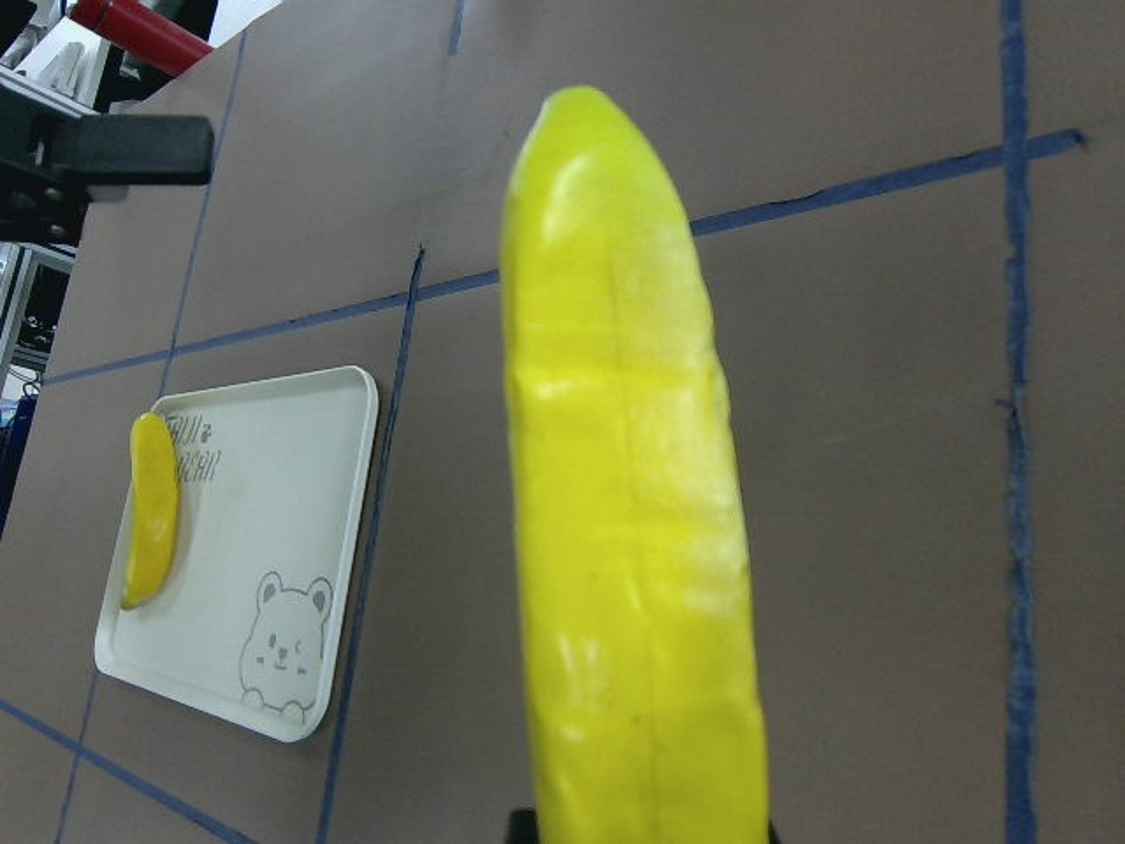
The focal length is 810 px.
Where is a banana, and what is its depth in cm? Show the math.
Pixel: (630, 535)
Edge pixels: (513, 480), (734, 459)
Apparent size = sqrt((734 - 513)**2 + (480 - 459)**2) = 222 px
Real size ~ 3.3 cm
Depth = focal length * real size / apparent size = 810 * 3.3 / 222 = 12.0 cm
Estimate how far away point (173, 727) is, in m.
0.669
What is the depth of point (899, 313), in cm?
35.9
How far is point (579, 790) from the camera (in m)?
0.105
